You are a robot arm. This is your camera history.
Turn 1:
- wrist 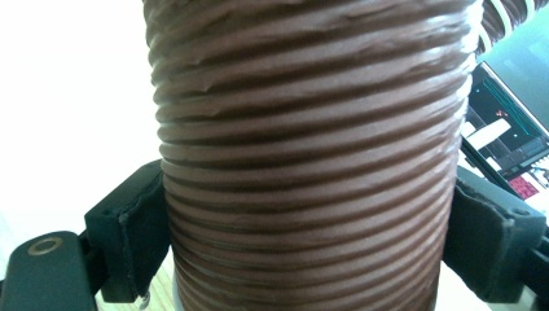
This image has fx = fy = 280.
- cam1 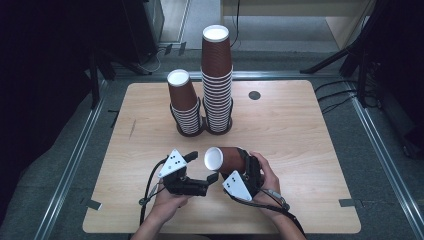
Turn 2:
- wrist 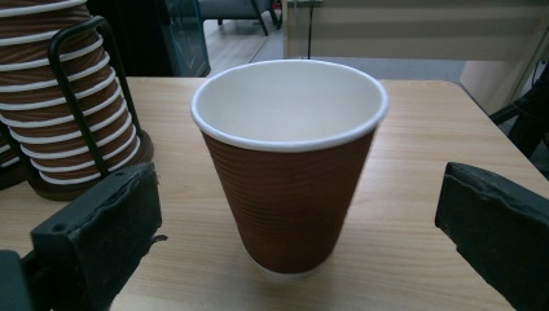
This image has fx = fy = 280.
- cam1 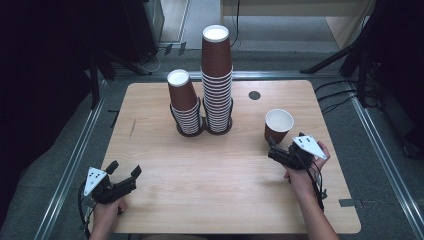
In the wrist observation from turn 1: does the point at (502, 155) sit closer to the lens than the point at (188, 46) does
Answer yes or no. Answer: no
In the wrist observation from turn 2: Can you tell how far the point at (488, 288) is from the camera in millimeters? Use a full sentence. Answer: As far as I can tell, the point at (488, 288) is 161mm from the camera.
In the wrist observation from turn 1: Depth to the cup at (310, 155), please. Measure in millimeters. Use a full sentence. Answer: From the lens, the cup at (310, 155) is about 48mm away.
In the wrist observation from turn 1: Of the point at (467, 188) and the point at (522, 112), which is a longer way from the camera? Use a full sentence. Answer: Of the two, the point at (467, 188) and the point at (522, 112), the farther is the point at (522, 112).
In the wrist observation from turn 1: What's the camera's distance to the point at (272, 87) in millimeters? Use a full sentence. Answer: The camera sees the point at (272, 87) at a depth of 46mm.
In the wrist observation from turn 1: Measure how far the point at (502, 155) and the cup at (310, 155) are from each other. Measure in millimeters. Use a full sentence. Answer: The segment joining the point at (502, 155) and the cup at (310, 155) has a length of 2115mm.
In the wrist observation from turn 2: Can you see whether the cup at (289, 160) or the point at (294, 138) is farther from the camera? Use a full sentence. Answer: For the cup at (289, 160) versus the point at (294, 138), the deeper object is the point at (294, 138).
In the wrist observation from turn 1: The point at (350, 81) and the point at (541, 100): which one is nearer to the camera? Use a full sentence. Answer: Between the point at (541, 100) and the point at (350, 81), the nearer to the camera turns out to be the point at (350, 81).
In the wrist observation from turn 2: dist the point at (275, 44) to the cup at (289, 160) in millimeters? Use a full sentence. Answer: The real-world distance between the point at (275, 44) and the cup at (289, 160) is approximately 2974mm.
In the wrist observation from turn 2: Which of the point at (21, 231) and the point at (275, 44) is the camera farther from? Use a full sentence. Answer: Of the point at (21, 231) and the point at (275, 44), the camera is farther from the point at (275, 44).
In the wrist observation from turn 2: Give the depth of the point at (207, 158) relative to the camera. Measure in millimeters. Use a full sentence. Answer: In camera coordinates, the point at (207, 158) has a depth of 274mm.
